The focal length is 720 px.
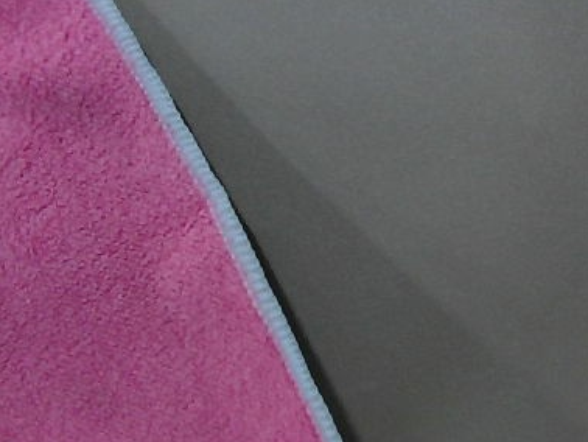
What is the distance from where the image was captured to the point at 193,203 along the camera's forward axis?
21.3cm

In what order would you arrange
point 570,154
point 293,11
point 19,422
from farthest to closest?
point 19,422 > point 293,11 > point 570,154

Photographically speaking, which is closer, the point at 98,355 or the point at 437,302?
the point at 437,302

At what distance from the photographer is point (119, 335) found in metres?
0.22

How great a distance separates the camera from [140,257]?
0.22 metres

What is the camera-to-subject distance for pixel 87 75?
0.22 meters

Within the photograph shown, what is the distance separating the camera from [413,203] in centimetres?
19.6

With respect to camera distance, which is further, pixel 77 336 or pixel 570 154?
pixel 77 336

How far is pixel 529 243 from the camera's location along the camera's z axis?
186mm

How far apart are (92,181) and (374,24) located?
95 millimetres

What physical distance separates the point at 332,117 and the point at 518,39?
0.05 m

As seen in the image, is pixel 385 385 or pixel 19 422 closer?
pixel 385 385

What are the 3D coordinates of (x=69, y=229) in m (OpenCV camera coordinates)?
(-0.068, 0.003, 0.223)

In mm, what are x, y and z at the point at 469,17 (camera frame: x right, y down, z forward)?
(47, -54, 192)

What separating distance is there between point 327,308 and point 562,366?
6.6 cm

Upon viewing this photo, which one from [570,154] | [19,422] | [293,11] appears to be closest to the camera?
[570,154]

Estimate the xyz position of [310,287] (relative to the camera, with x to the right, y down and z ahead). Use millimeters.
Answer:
(5, 19, 205)

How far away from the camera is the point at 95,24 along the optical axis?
22.4cm

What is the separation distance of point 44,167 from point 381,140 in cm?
10.4

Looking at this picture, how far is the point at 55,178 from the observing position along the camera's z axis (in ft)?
0.74

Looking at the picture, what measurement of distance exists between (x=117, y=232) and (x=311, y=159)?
0.206 feet

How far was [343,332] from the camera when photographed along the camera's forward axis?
7.95 inches

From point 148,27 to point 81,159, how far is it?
4.4 cm
